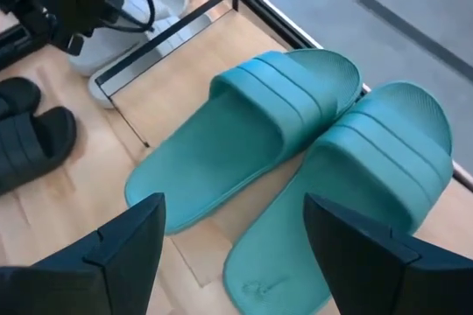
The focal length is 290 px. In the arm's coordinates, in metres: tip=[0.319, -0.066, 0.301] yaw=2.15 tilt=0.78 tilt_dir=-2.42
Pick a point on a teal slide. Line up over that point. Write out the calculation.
Teal slide: pixel (279, 97)
Where the gripper would land: (251, 246)
Offset right in the image ≈ 0.030 m
Offset up in the image ≈ 0.117 m
Image right, in the arm's axes = (cos(yaw), sin(yaw)) = (cos(2.15), sin(2.15)) = (-0.547, 0.837)
Image up, in the arm's axes = (-sin(yaw), cos(yaw)) = (-0.837, -0.547)
Move = offset right * image right + offset up * image up = 0.030 * (-0.547, 0.837) + 0.117 * (-0.837, -0.547) = (-0.114, -0.039) m
Target = tip + move = (0.319, -0.066) + (-0.114, -0.039) = (0.205, -0.105) m
Length of the move = sqrt((-0.114)^2 + (-0.039)^2) = 0.120 m
Lined up to begin with (within 0.02 m)? 0.120 >= 0.02, so no
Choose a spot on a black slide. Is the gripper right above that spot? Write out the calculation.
Black slide: pixel (28, 141)
Where the gripper would land: (251, 246)
Offset right in the image ≈ -0.338 m
Offset up in the image ≈ 0.170 m
Image right, in the arm's axes = (cos(yaw), sin(yaw)) = (cos(2.15), sin(2.15)) = (-0.547, 0.837)
Image up, in the arm's axes = (-sin(yaw), cos(yaw)) = (-0.837, -0.547)
Move = offset right * image right + offset up * image up = -0.338 * (-0.547, 0.837) + 0.170 * (-0.837, -0.547) = (0.043, -0.376) m
Target = tip + move = (0.319, -0.066) + (0.043, -0.376) = (0.362, -0.442) m
Length of the move = sqrt(0.043^2 + (-0.376)^2) = 0.378 m
Lined up (within 0.02 m)? 0.378 >= 0.02, so no
